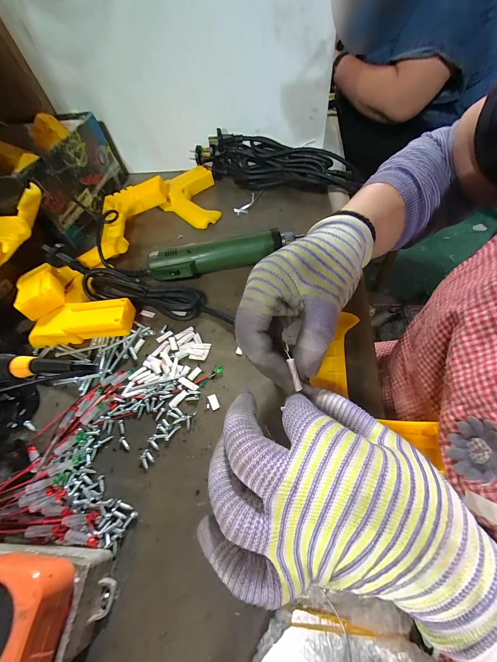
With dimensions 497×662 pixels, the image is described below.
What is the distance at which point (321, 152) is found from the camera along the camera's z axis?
464mm

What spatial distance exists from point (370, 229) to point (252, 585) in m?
0.239

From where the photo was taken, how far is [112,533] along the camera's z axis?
0.209m

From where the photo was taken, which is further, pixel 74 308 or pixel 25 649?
pixel 74 308

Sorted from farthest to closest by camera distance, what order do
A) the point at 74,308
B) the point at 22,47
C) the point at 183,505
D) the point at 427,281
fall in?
the point at 427,281, the point at 22,47, the point at 74,308, the point at 183,505

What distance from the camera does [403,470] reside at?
0.393 feet

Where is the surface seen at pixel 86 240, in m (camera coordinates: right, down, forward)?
(-0.295, -0.164, 0.468)

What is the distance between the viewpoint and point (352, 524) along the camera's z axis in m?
0.111

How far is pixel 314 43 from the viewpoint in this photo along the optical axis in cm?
42.9

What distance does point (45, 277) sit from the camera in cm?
33.2

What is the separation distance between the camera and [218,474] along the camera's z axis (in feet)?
0.446

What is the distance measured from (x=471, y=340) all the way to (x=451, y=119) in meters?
0.930

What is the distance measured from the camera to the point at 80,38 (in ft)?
1.243

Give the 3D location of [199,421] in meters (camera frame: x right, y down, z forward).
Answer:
(-0.049, 0.091, 0.258)

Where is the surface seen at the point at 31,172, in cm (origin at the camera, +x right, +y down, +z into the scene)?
(-29.7, -21.8, 35.3)

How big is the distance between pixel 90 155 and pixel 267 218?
1.075 ft

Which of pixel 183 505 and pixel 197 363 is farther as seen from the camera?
pixel 197 363

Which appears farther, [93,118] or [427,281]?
[427,281]

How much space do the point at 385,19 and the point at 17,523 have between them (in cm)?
101.0

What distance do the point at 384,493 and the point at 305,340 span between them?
0.093 meters

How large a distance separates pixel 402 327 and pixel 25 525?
1243 millimetres

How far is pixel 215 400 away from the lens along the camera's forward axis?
267 mm

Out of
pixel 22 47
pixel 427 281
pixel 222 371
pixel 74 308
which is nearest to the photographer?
pixel 222 371
